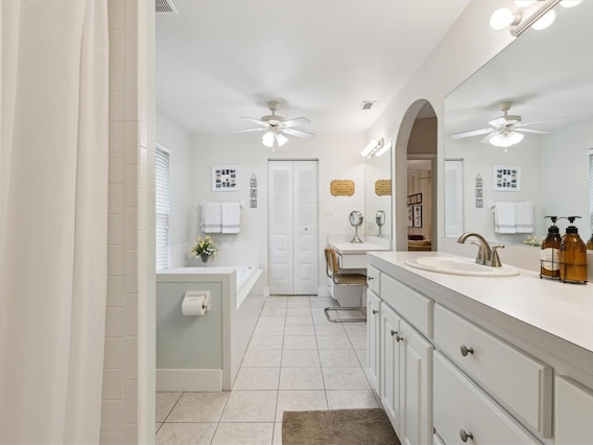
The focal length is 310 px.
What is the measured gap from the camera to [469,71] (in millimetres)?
1813

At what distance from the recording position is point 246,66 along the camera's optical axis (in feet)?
8.34

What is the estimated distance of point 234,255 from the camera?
4.52 meters

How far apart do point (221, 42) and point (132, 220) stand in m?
1.92

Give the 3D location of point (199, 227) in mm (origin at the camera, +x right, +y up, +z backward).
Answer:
(-1436, -71, -4529)

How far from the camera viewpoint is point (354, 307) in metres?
3.98

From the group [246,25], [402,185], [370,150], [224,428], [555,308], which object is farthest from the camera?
[370,150]

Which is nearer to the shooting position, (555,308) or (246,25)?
(555,308)

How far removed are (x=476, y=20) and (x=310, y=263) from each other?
3.45 meters

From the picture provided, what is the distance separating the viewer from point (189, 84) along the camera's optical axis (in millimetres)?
2884

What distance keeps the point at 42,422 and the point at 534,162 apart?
74.0 inches

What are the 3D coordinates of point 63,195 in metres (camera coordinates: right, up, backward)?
(-0.47, 0.05, -0.61)

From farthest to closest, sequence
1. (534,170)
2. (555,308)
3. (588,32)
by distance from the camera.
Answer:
1. (534,170)
2. (588,32)
3. (555,308)

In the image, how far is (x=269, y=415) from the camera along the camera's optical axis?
1.76 meters

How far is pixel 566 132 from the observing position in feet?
4.01

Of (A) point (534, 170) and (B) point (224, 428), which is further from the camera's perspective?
(B) point (224, 428)

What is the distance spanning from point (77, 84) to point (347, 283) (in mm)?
3039

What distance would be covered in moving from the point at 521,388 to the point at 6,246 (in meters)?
1.09

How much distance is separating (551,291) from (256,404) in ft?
5.41

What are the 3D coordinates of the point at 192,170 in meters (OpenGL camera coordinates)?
(-1.54, 0.77, -4.52)

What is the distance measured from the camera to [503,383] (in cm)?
74

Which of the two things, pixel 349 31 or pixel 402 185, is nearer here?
pixel 349 31

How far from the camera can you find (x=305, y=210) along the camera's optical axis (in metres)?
4.59
